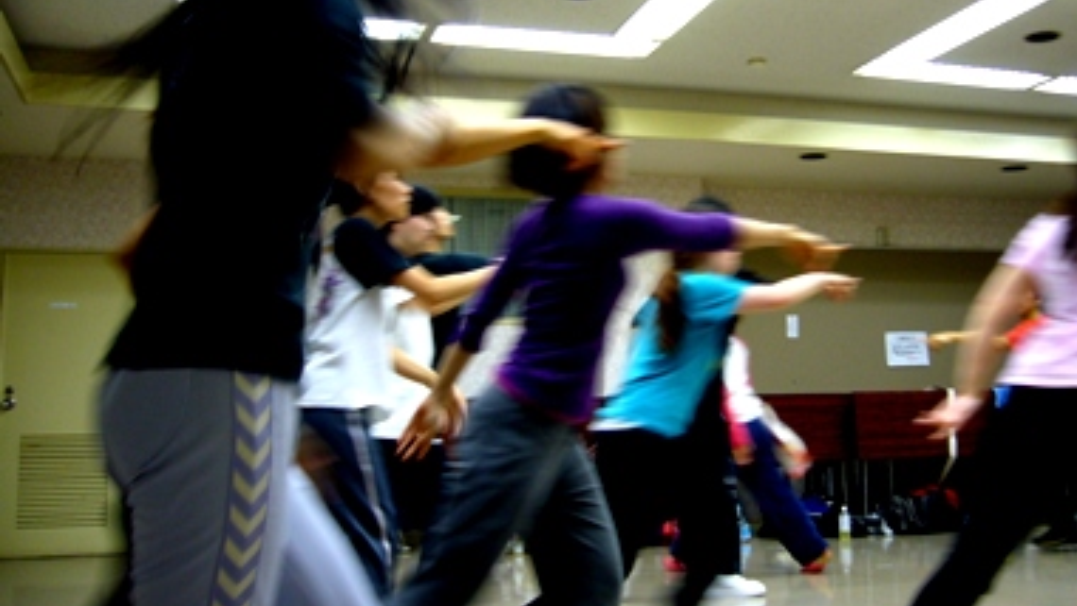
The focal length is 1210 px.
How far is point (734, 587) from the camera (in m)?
4.963
